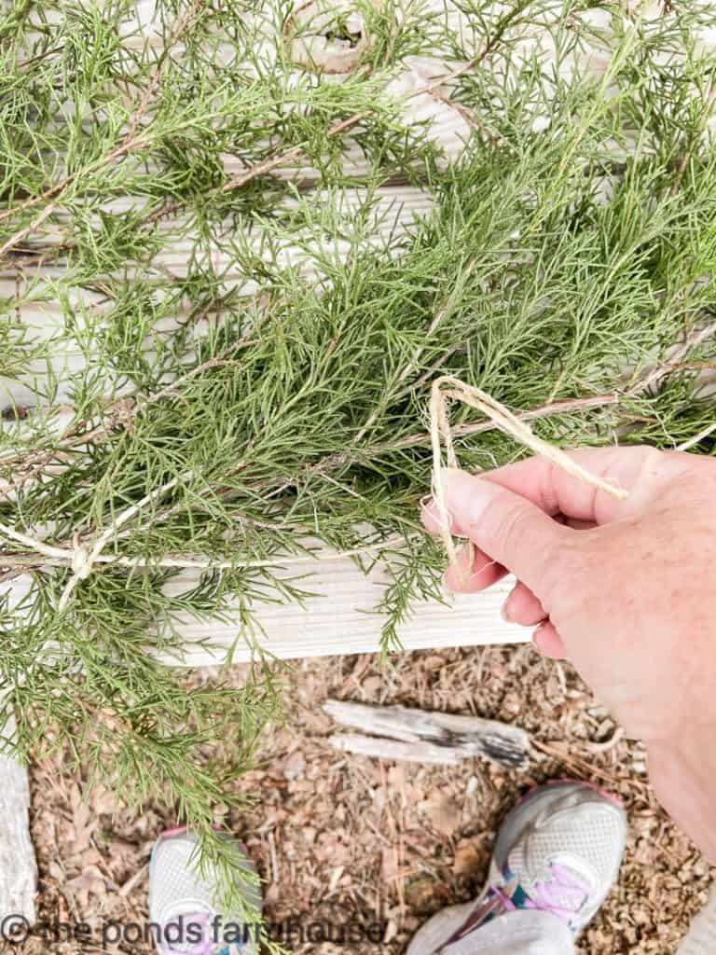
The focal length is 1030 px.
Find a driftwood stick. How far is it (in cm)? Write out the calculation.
Location: (428, 737)
Edge pixels: (324, 712), (532, 752)
Apparent size = sqrt((532 - 324)^2 + (752 - 712)^2) = 212 px
True size: about 19.0 cm
Depth = focal length * true size / apparent size = 1030 * 19.0 / 212 = 92.3 cm
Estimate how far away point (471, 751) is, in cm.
93.2
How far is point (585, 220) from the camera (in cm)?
67.9
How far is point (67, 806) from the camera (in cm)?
89.7
